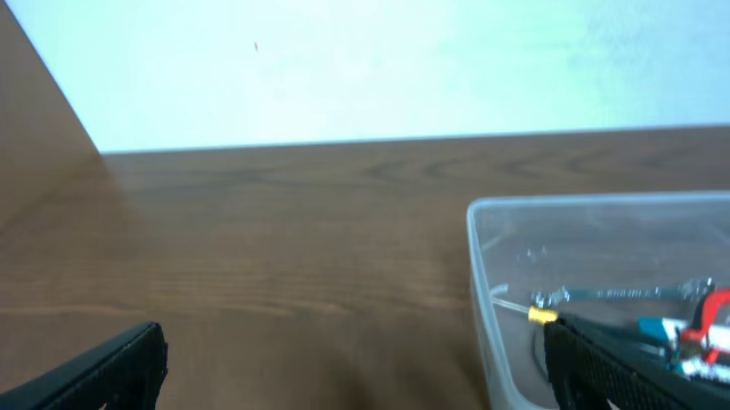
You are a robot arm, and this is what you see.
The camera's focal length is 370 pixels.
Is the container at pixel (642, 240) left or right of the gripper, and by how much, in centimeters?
Just about 27.8 cm to the right.
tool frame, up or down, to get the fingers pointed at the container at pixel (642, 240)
Move the gripper down.
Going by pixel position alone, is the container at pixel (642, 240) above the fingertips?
Yes.
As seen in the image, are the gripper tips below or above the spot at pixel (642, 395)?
The gripper tips appear above the spot at pixel (642, 395) in the image.
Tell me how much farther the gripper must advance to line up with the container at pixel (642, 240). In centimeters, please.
Roughly 24.7 cm ahead of the tips.
